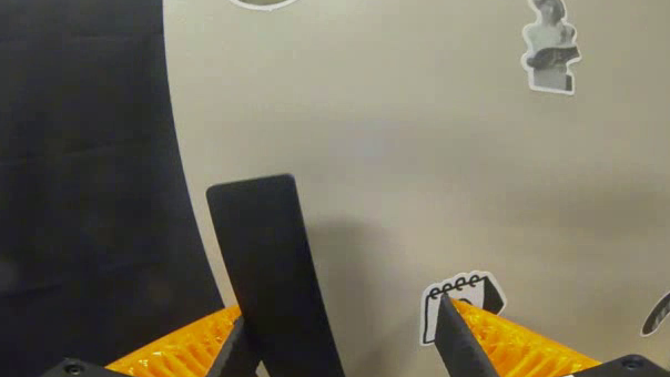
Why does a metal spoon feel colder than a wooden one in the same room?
Metal conducts heat away from your hand faster than wood does.

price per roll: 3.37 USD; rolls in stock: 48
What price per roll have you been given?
3.37 USD

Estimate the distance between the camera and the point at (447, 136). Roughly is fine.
roughly 154 mm

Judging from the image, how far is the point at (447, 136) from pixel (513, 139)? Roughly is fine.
roughly 34 mm

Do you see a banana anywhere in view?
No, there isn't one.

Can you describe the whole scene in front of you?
I'm looking at a pale, smooth surface with a curved edge and several black-and-white stickers on it. A long, flat black object sits beside one of my ribbed orange gripper fingers. Past the curved edge on the left, everything is dark.

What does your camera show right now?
My camera shows a flat black object by my orange gripper fingers, over a pale surface with a few stickers on it.

